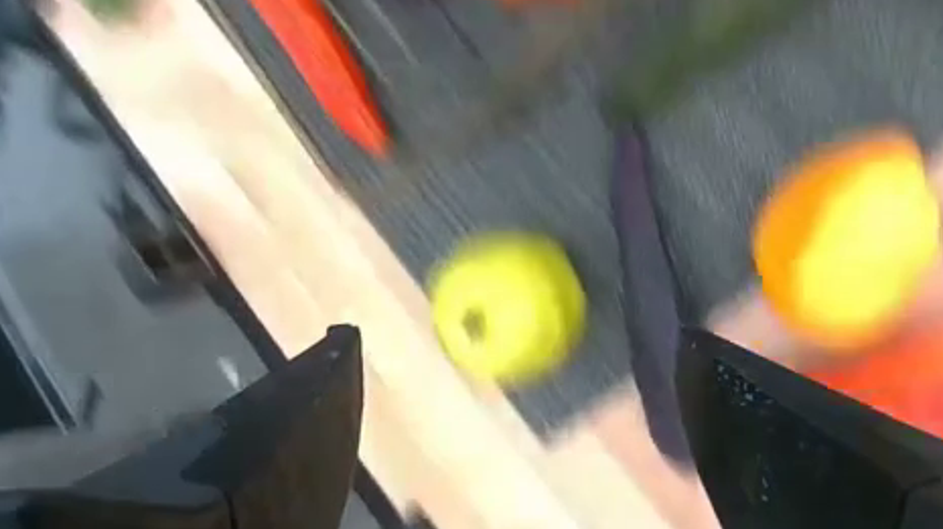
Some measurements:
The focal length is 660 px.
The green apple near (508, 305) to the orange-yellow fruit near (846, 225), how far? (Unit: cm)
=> 13.4
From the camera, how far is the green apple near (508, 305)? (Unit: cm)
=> 28.7
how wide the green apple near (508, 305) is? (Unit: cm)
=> 7.0
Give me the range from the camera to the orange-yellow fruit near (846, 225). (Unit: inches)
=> 9.2
